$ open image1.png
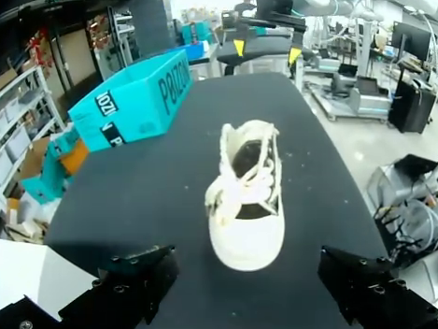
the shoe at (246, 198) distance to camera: 220 mm.
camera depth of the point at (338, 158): 327 mm.
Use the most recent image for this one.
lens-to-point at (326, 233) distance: 227 mm.
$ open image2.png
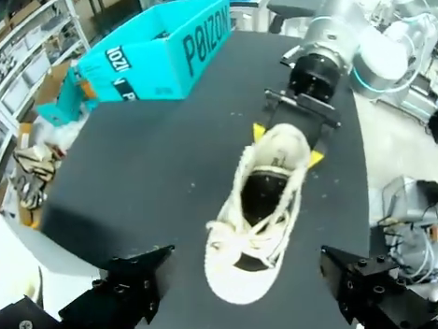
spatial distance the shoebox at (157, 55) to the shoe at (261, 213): 330 mm.
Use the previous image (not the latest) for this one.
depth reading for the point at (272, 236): 207 mm.
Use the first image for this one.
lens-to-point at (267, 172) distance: 227 mm.
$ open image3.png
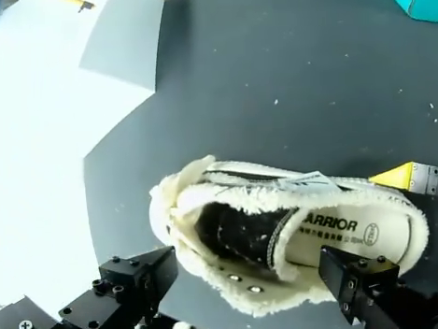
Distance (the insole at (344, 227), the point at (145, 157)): 279 mm.
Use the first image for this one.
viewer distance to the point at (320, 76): 2663 mm.
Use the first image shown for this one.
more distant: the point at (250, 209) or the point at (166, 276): The point at (250, 209).
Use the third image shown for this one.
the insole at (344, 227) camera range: 122 mm.
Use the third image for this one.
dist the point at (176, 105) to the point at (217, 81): 72 mm.
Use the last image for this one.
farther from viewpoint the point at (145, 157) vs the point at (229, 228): The point at (145, 157).
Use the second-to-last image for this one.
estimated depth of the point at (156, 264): 83 mm.
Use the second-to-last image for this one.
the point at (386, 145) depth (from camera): 1113 mm.
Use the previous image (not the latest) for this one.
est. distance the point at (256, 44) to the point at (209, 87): 262 mm.
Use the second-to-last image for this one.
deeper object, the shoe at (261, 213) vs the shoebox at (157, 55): The shoebox.
